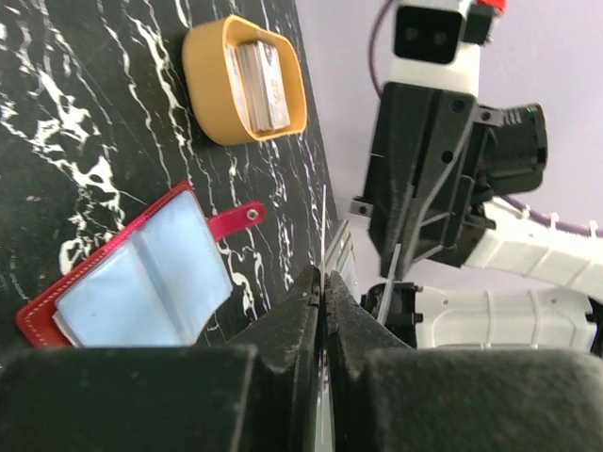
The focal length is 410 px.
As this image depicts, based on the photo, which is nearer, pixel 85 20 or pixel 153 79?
pixel 85 20

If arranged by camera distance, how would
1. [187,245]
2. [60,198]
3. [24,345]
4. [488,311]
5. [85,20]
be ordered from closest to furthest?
[24,345] → [60,198] → [85,20] → [187,245] → [488,311]

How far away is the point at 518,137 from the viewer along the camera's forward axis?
1.020ft

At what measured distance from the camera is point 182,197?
0.303 metres

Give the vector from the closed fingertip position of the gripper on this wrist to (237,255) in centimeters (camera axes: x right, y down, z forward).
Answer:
(-6.7, 0.9, 24.4)

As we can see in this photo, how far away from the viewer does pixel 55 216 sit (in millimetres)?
217

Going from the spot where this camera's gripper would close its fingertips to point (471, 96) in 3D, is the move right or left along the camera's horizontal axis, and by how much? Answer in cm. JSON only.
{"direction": "right", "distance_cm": 9.5}

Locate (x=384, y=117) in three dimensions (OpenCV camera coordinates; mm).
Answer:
(55, -71, 265)

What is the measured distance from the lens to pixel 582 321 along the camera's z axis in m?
0.416

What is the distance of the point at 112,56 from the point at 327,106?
1.572 ft

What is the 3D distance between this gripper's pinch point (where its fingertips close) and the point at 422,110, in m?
0.147

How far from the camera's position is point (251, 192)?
43.1 cm

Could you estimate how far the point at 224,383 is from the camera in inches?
1.31

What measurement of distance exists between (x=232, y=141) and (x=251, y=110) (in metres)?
0.089

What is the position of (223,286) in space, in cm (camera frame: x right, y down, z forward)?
(-6.3, 5.0, 34.0)

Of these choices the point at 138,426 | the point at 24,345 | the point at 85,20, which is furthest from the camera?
the point at 85,20

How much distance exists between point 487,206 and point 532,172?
0.205 feet

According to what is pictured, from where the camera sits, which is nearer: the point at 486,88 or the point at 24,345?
the point at 24,345

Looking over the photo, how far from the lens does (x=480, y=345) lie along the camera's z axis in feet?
1.528

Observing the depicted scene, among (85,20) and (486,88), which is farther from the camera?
(486,88)

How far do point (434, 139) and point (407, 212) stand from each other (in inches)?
2.02

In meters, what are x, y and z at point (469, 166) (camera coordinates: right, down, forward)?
(0.115, -0.041, 0.270)

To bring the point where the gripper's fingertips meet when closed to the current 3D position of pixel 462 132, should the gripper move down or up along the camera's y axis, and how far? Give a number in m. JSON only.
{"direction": "up", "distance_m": 0.075}

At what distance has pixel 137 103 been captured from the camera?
0.283m

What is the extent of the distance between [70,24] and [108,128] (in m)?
0.059

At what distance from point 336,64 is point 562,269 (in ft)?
1.544

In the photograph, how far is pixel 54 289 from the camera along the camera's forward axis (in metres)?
0.211
